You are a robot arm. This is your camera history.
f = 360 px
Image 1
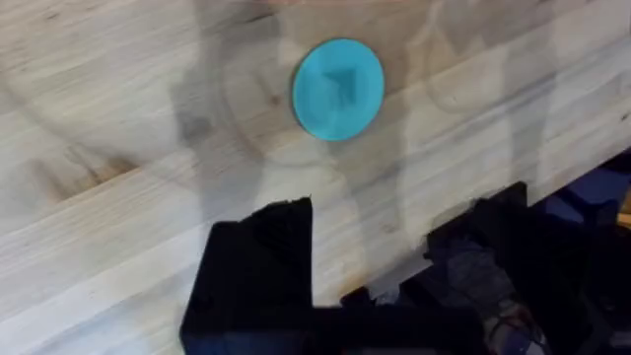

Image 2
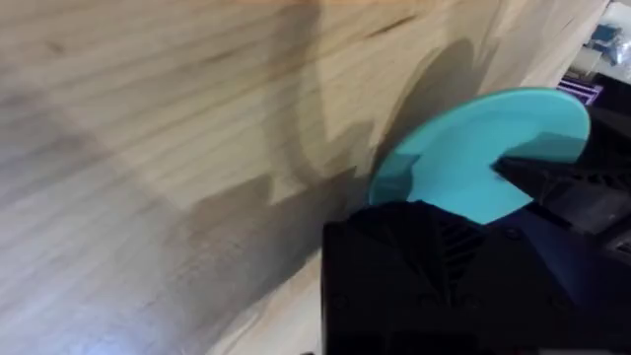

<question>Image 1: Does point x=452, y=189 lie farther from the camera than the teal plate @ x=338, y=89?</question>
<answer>Yes</answer>
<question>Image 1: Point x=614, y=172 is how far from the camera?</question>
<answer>The distance between the camera and point x=614, y=172 comes out to 43.7 inches.</answer>
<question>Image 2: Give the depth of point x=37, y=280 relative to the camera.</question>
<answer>Measured from the camera, point x=37, y=280 is 2.7 inches away.</answer>
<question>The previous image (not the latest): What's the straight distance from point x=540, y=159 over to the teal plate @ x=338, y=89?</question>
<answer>Point x=540, y=159 and the teal plate @ x=338, y=89 sit about 16.1 inches from each other.</answer>
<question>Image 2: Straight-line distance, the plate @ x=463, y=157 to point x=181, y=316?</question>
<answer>From the plate @ x=463, y=157 to point x=181, y=316 it is 5.7 inches.</answer>
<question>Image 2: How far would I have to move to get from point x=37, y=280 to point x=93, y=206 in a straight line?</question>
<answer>The distance separating point x=37, y=280 and point x=93, y=206 is roughly 0.7 inches.</answer>
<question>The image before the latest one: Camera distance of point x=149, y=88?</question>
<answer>As far as I can tell, point x=149, y=88 is 13.6 inches from the camera.</answer>
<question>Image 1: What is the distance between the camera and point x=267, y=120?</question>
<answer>The camera is separated from point x=267, y=120 by 15.8 inches.</answer>
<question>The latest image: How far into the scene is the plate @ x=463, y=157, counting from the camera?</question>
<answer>The plate @ x=463, y=157 lies at roughly 7.1 inches from the camera.</answer>
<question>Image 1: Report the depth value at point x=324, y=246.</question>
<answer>From the lens, point x=324, y=246 is about 19.7 inches away.</answer>
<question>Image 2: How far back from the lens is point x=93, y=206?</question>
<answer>Seen from the camera, point x=93, y=206 lies at a depth of 2.8 inches.</answer>
